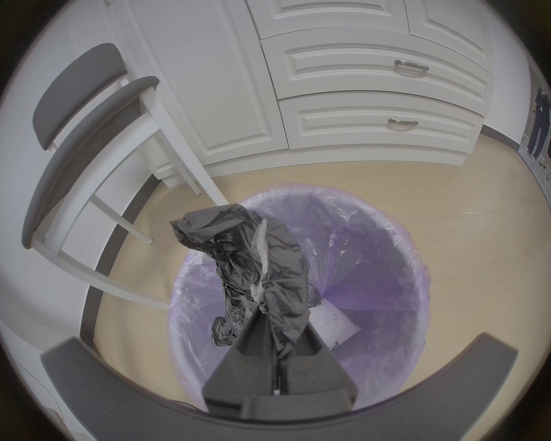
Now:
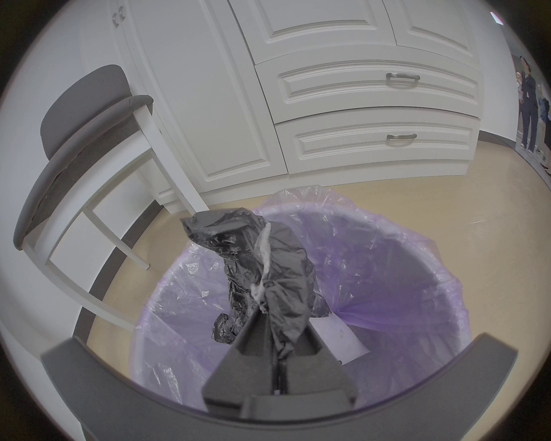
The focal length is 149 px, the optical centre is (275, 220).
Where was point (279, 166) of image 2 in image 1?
[280, 141]
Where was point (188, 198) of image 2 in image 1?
[195, 174]
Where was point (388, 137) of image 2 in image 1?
[390, 121]
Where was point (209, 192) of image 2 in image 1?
[210, 165]
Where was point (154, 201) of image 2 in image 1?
[151, 176]
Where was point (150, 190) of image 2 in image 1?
[147, 165]
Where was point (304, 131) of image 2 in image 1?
[307, 108]
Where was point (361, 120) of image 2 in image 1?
[364, 102]
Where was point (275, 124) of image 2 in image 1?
[278, 100]
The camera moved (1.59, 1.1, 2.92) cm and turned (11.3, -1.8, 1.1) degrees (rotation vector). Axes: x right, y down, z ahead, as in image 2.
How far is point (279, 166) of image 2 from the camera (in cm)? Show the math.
In image 1: (280, 141)
Lens distortion: too large to triangulate
Estimated depth: about 51.2 cm
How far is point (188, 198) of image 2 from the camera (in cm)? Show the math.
In image 1: (195, 174)
Lens distortion: too large to triangulate
Estimated depth: about 26.1 cm
